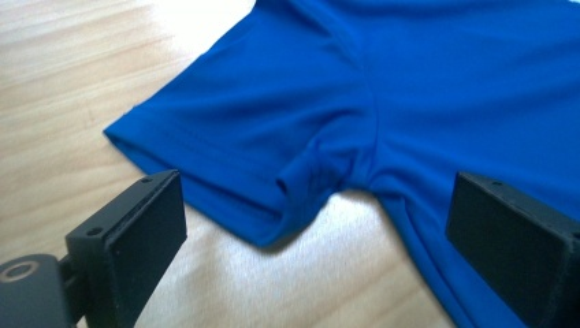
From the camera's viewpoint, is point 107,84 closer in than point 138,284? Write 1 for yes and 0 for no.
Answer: 0
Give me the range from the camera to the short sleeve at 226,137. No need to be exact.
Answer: 6 inches
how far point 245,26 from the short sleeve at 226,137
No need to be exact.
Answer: 3 inches
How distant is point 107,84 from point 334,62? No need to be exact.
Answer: 5 inches
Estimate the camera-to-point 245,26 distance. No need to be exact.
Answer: 7 inches
